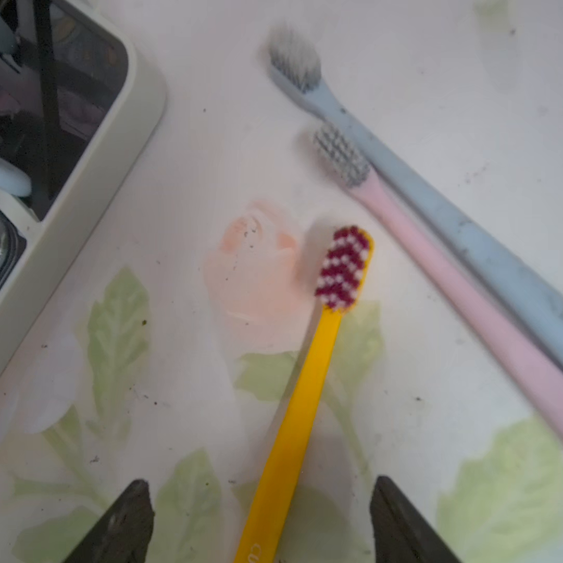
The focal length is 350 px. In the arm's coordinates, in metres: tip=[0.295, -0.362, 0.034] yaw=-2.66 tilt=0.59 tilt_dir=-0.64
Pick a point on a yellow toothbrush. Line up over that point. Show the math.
Yellow toothbrush: pixel (294, 427)
Where the gripper would land: (279, 474)
Error right in the picture ≈ 0.005 m
Error up in the picture ≈ 0.013 m
Picture right, in the arm's axes = (cos(yaw), sin(yaw)) = (cos(-2.66), sin(-2.66)) = (-0.886, -0.463)
Picture up, in the arm's axes = (-sin(yaw), cos(yaw)) = (0.463, -0.886)
Move = error right × picture right + error up × picture up = 0.005 × (-0.886, -0.463) + 0.013 × (0.463, -0.886) = (0.002, -0.014) m
New position = tip + move = (0.295, -0.362) + (0.002, -0.014) = (0.297, -0.376) m
Length of the move = √(0.002² + (-0.014)²) = 0.014 m
Lined up before the move (within 0.02 m)? 0.014 < 0.02, so yes
